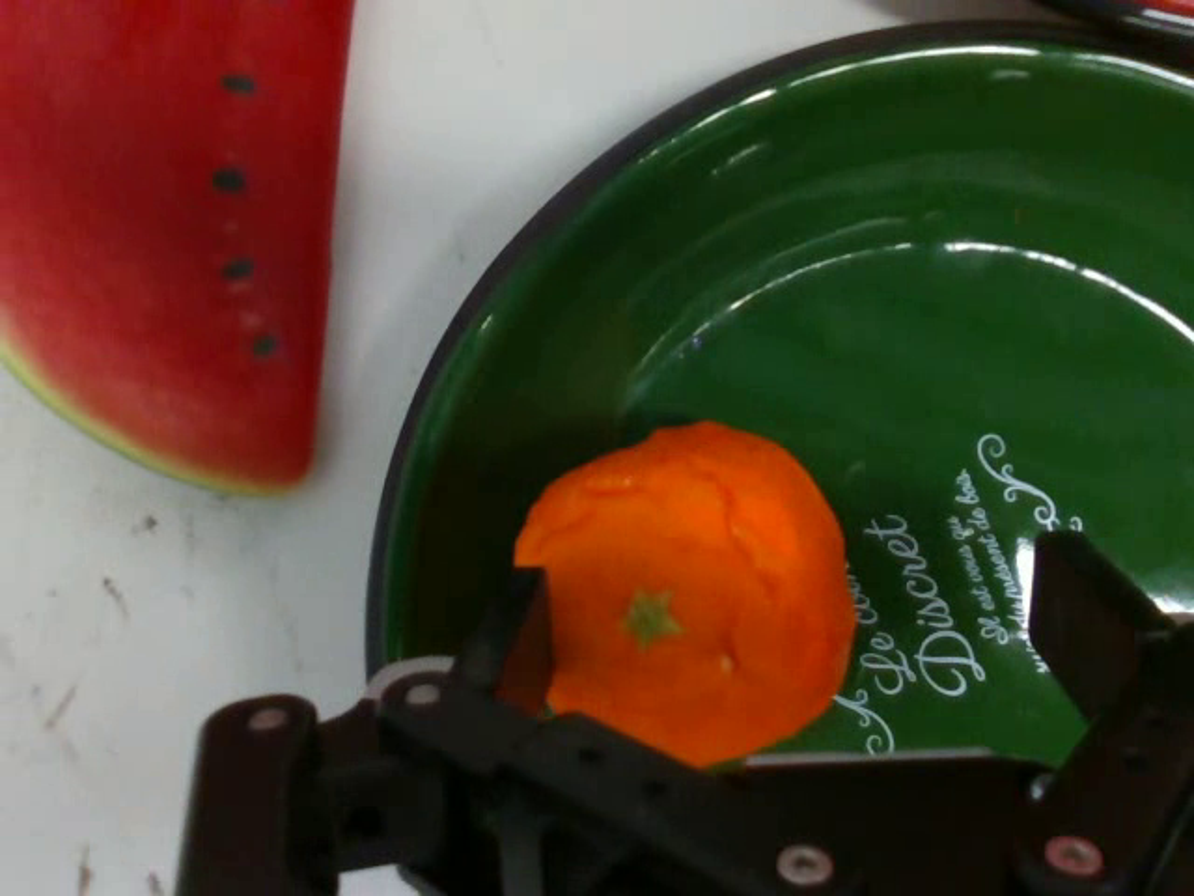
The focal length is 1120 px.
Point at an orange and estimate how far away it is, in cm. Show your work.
Pixel: (685, 590)
Opposite edges: (522, 528), (852, 646)
Size in the image = sqrt((852 - 522)**2 + (646 - 528)**2) = 350 px
Real size ~ 5.9 cm
Distance from the camera = focal length * real size / size in the image = 1120 * 5.9 / 350 = 18.9 cm
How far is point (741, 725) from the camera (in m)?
0.18
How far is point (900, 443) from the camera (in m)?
0.23
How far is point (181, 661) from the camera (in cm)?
24.0
